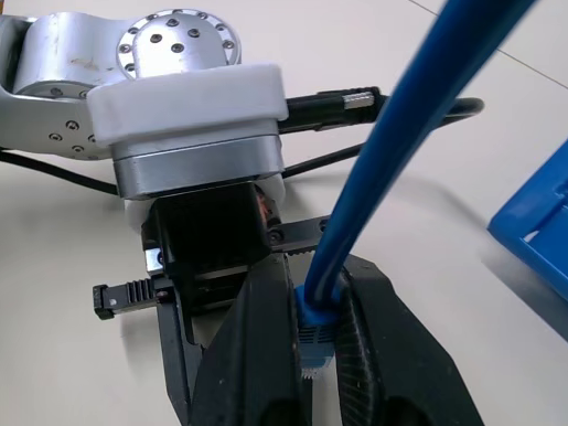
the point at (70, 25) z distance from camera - 176 millimetres
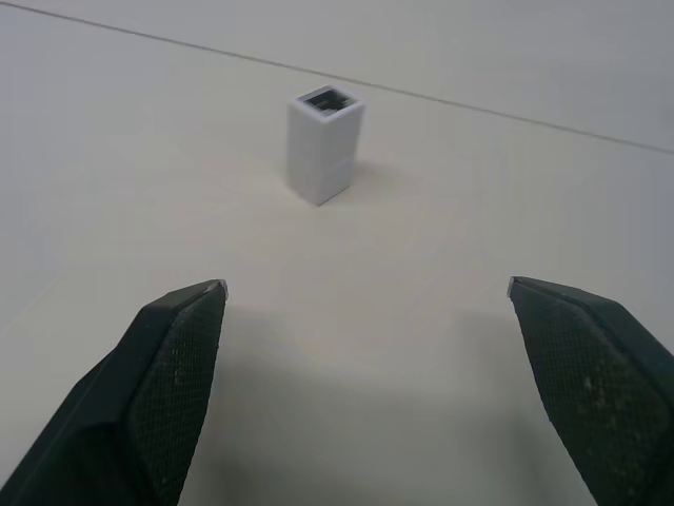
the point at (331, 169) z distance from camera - 152 millimetres
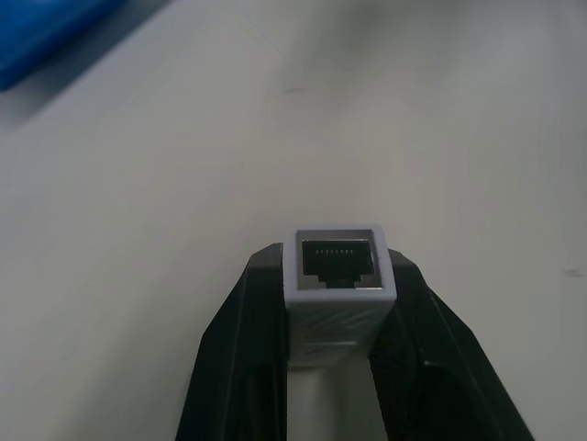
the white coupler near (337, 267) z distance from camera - 72 millimetres
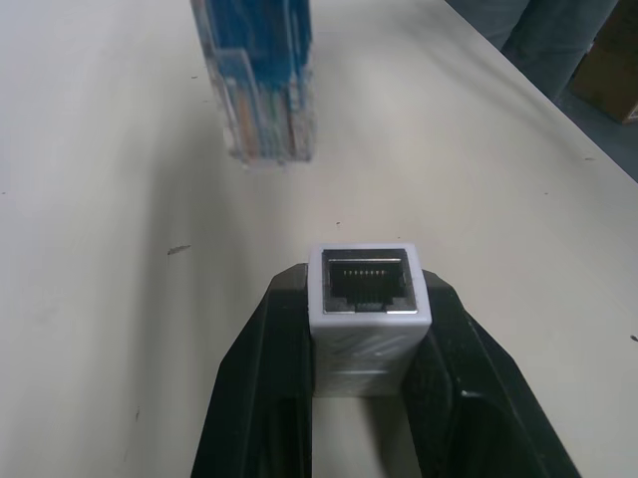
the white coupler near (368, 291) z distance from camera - 79 millimetres
